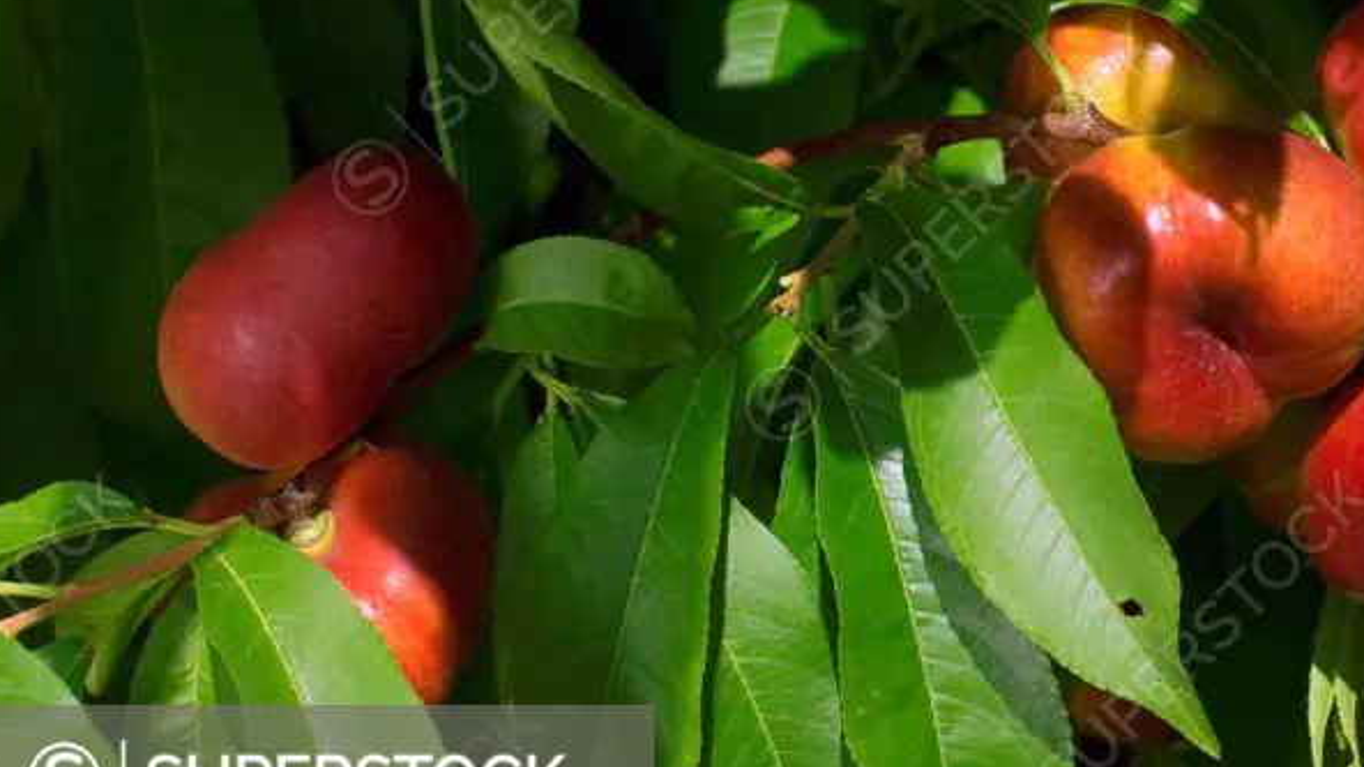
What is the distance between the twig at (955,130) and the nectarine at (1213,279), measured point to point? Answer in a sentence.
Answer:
I get 6.6 cm.
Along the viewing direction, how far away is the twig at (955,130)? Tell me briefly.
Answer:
Looks like 62.4 cm.
